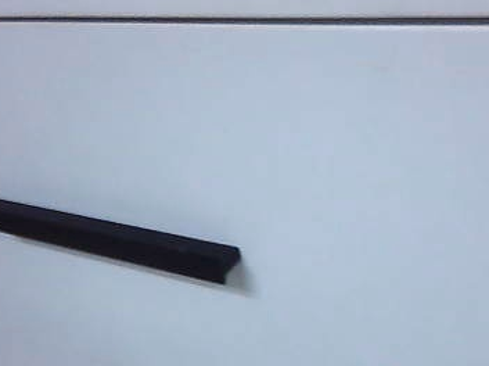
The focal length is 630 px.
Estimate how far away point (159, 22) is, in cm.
20.8
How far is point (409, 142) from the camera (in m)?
0.19
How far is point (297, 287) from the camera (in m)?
0.25
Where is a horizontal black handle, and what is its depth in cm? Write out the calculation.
Position in the image: (173, 254)
Edges: (102, 255), (108, 222)
Span in the image = √((108 - 102)² + (255 - 222)²) = 34 px
Real span ≈ 1.5 cm
Distance = focal length · real span / span in the image = 630 · 1.5 / 34 = 27.8 cm
